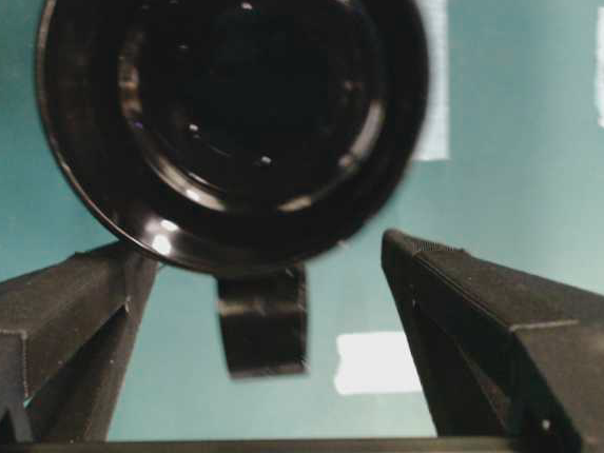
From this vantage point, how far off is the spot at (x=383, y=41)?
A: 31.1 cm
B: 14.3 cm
B
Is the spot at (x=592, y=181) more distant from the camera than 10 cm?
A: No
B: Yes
B
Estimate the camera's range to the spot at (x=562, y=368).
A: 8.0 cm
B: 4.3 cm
A
